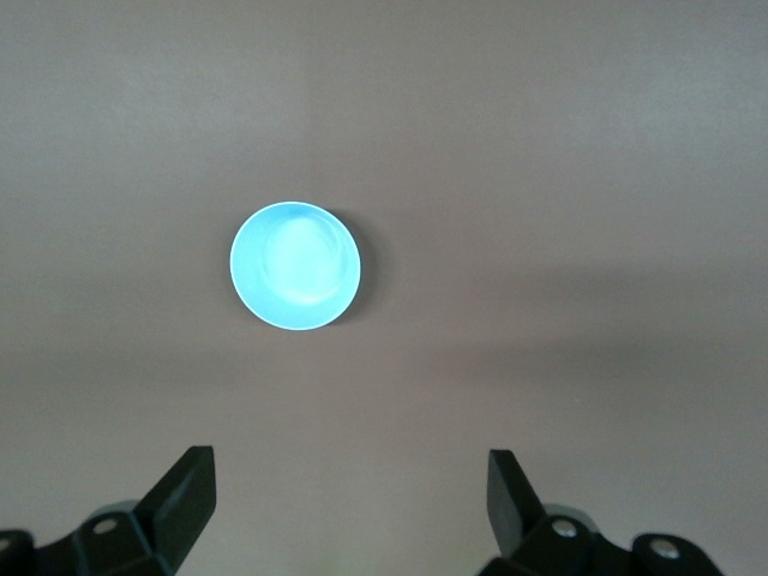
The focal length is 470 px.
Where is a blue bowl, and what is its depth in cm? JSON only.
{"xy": [297, 265], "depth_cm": 46.7}
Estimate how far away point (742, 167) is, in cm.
43.2
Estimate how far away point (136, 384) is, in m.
0.504
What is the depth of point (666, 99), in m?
0.420
